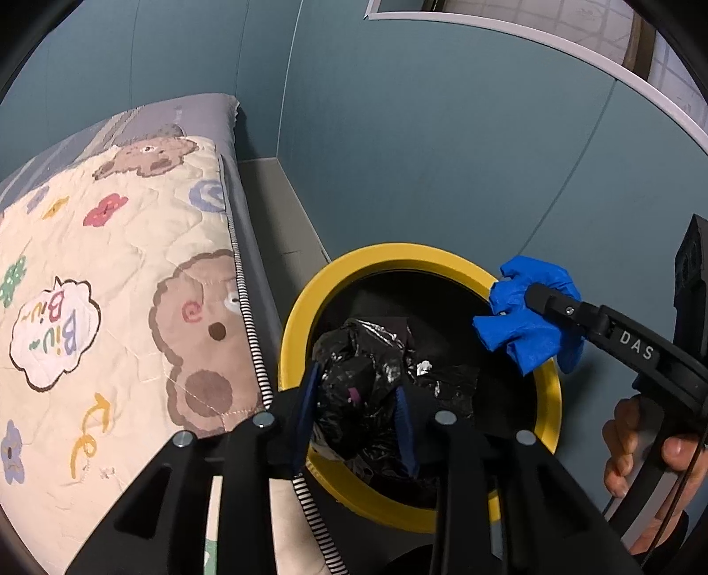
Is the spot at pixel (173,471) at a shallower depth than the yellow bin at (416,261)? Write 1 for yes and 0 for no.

1

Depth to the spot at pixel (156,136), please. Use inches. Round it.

16 inches.

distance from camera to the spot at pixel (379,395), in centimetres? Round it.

11 centimetres.

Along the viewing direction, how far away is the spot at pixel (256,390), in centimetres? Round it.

19 centimetres.

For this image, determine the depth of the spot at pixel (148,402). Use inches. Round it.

6 inches.

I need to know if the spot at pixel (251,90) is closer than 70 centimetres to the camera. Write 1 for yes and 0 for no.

0

